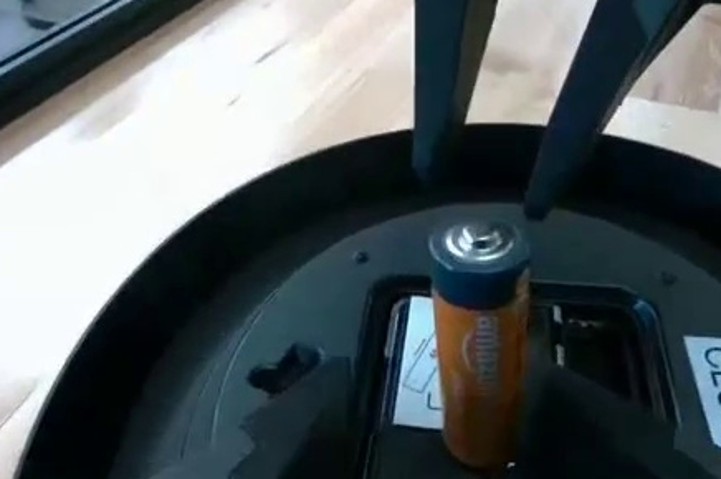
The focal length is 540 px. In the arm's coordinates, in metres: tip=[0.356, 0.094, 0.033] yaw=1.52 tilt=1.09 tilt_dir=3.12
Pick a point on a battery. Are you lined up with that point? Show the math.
Battery: pixel (480, 250)
Where the gripper would land if lowered straight down: (437, 382)
Error right in the picture ≈ 0.005 m
Error up in the picture ≈ -0.006 m (measured in the arm's xy plane; from this camera angle, the point appears above the landing spot)
Picture right, in the arm's axes = (cos(yaw), sin(yaw)) = (cos(1.52), sin(1.52)) = (0.051, 0.999)
Picture up, in the arm's axes = (-sin(yaw), cos(yaw)) = (-0.999, 0.051)
Move = error right * picture right + error up * picture up = 0.005 * (0.051, 0.999) + (-0.006) * (-0.999, 0.051) = (0.006, 0.005) m
New position = tip + move = (0.356, 0.094) + (0.006, 0.005) = (0.362, 0.099) m
Length of the move = sqrt(0.006^2 + 0.005^2) = 0.008 m
Lined up (within 0.02 m)? 0.008 < 0.02, so yes
